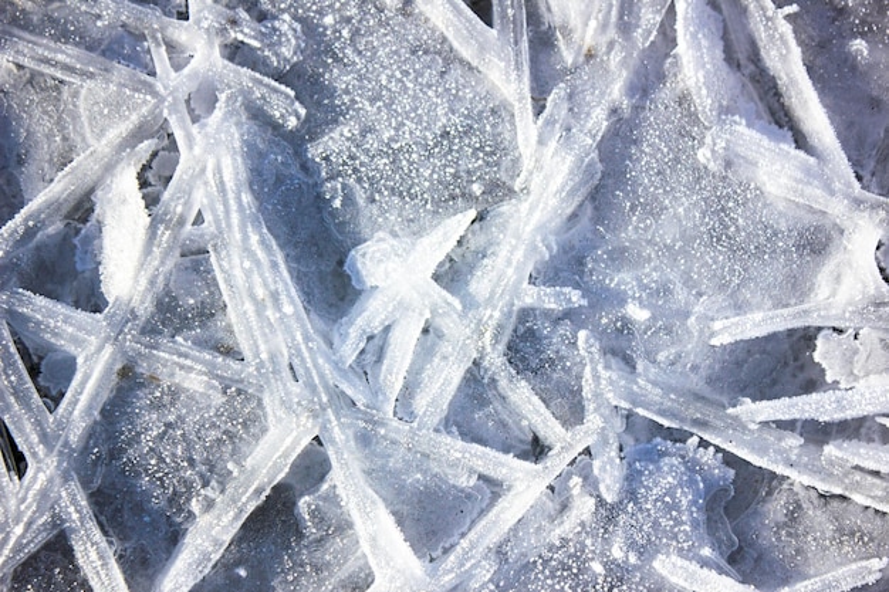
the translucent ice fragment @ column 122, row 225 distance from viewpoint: 0.385 meters
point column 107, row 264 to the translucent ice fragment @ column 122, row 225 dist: 0.012 meters
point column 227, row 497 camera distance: 0.379 meters
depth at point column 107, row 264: 0.386 meters
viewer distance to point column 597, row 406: 0.389 meters
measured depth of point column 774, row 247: 0.401 meters
